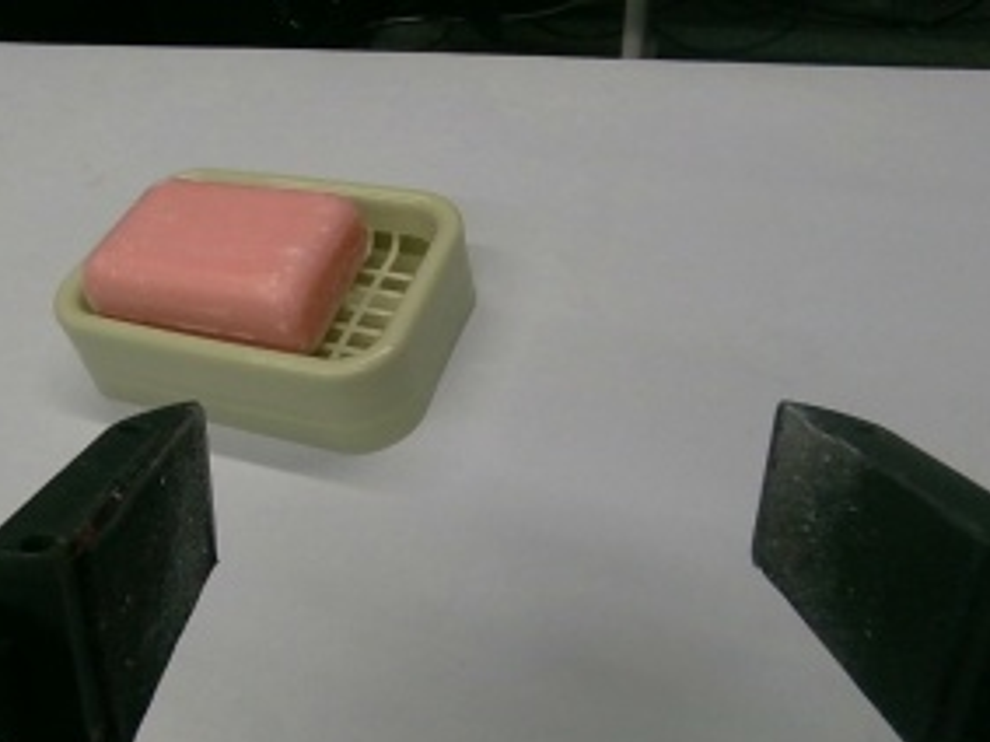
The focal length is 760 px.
For the log: distance between the pink soap seen at x=225, y=260 and the soap dish seen at x=337, y=397, in centimeters? Answer in JSON.
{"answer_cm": 5.4}
Give me a length estimate for the pink soap seen at x=225, y=260. Report lengths in centimeters. Answer in JSON.
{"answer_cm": 7.9}
